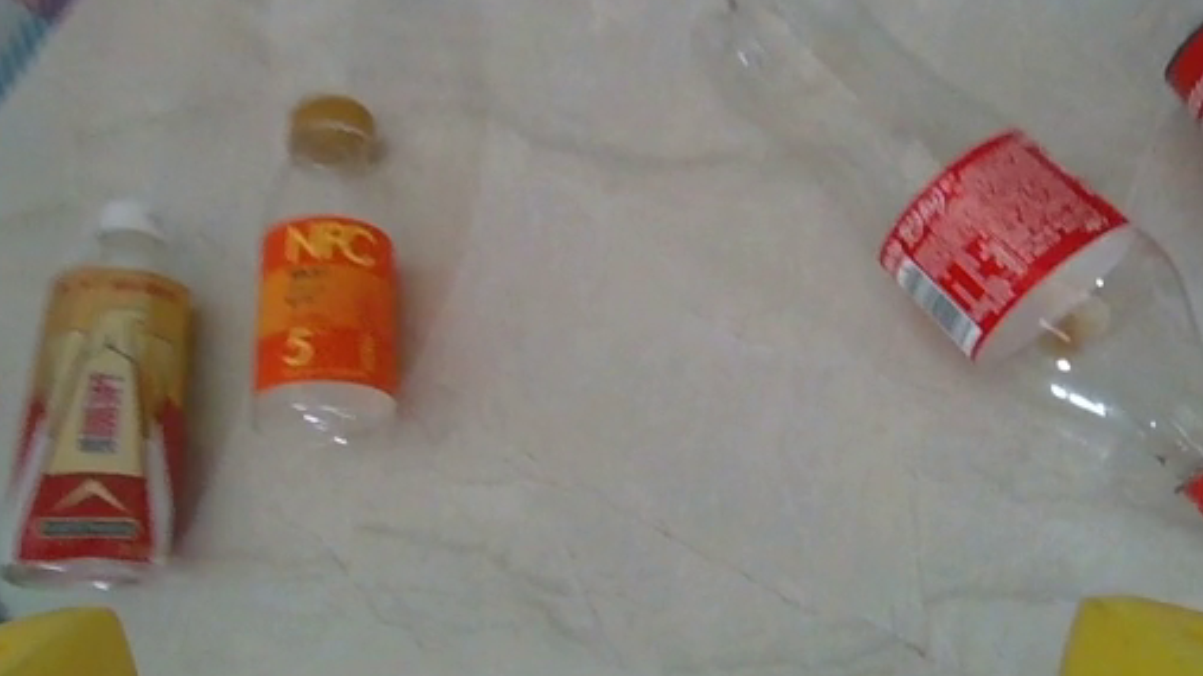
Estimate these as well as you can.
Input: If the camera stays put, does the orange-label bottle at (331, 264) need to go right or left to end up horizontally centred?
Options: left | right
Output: right
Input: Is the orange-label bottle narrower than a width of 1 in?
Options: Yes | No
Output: No
